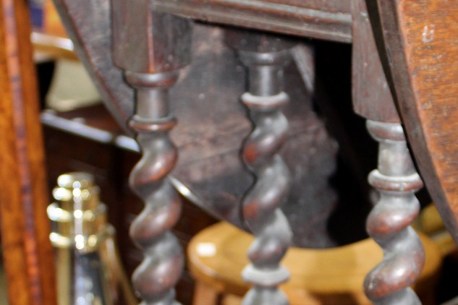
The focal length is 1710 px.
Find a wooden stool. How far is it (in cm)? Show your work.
Location: (305, 293)
Edge pixels: (192, 302), (433, 287)
Apparent size = sqrt((433 - 192)**2 + (302 - 287)**2) = 241 px
Physical size ~ 29.3 cm
Distance from the camera = focal length * physical size / apparent size = 1710 * 29.3 / 241 = 207.9 cm
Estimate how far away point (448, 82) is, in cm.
124.8
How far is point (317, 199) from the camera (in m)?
1.727
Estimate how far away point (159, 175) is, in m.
1.476
